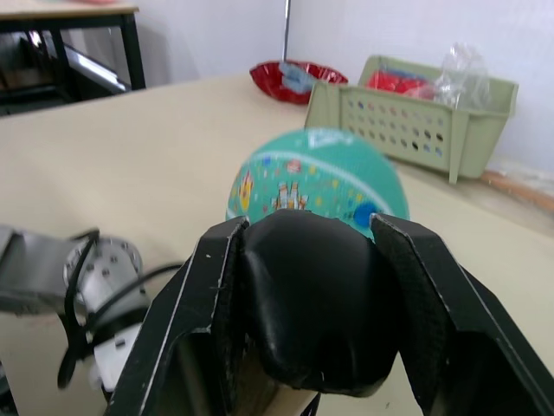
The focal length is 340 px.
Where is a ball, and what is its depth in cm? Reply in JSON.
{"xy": [325, 172], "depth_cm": 27.2}
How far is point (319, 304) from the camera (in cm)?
6.6
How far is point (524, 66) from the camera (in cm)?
63.4
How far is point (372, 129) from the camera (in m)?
0.569
